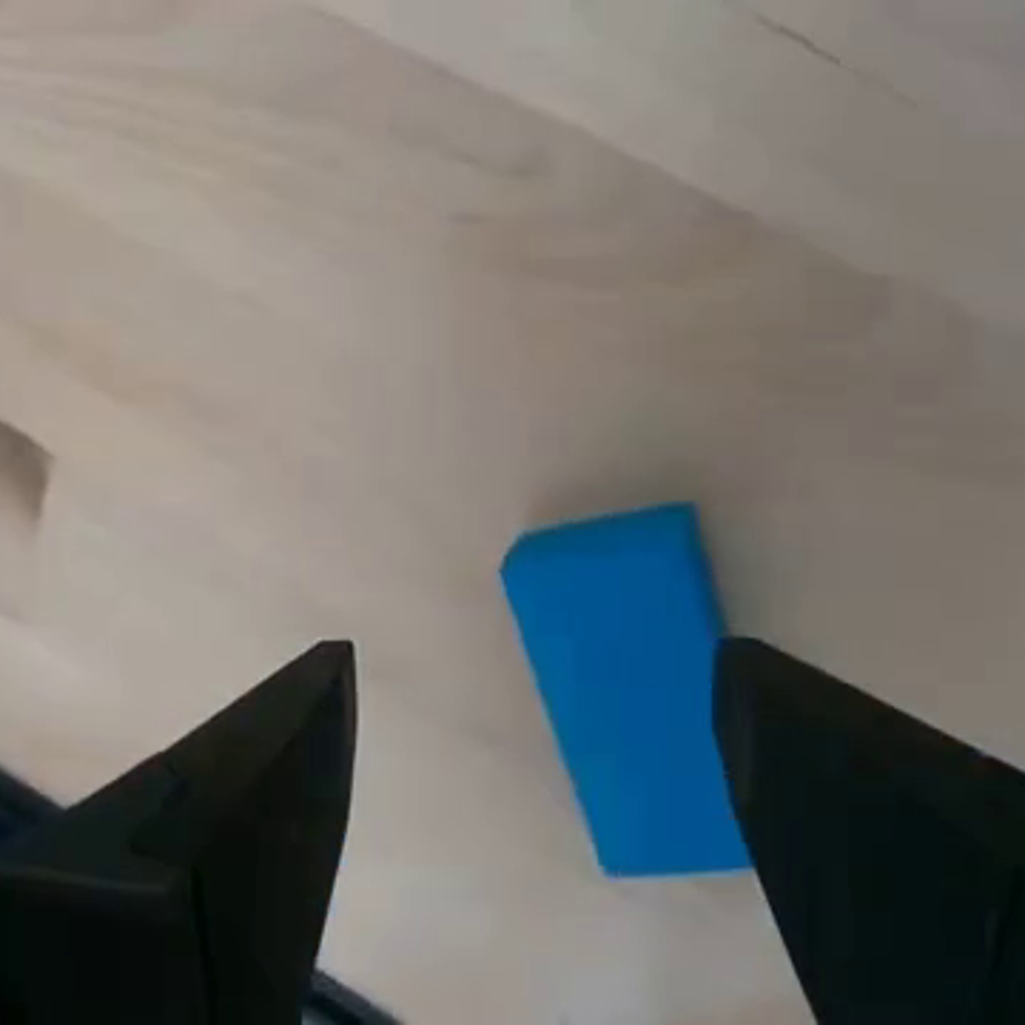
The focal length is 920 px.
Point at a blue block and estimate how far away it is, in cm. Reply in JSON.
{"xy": [627, 684], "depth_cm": 14.0}
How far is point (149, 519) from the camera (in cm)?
17.8
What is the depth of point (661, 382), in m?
0.136
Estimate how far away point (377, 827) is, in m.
0.187
